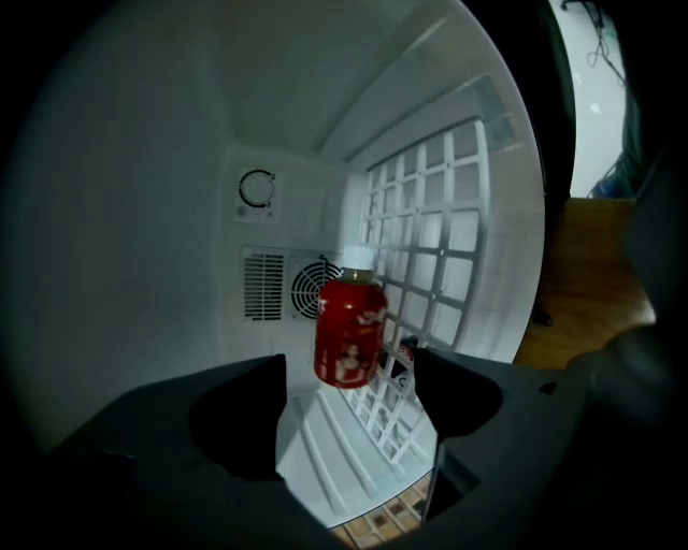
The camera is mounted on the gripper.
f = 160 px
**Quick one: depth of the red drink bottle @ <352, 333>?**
About 12.9 cm from the camera.

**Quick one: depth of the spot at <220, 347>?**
About 17.7 cm from the camera.

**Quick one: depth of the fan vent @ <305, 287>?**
About 21.4 cm from the camera.

